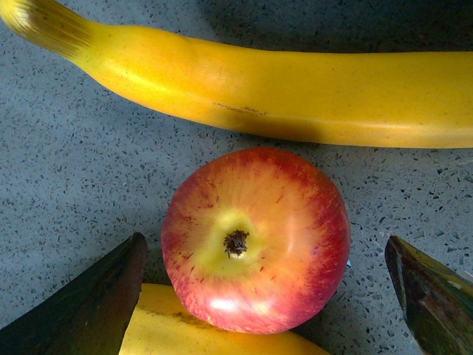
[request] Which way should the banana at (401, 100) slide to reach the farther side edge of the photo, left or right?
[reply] left
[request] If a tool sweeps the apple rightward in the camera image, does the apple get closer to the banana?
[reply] yes
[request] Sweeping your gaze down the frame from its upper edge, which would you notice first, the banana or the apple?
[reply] the banana
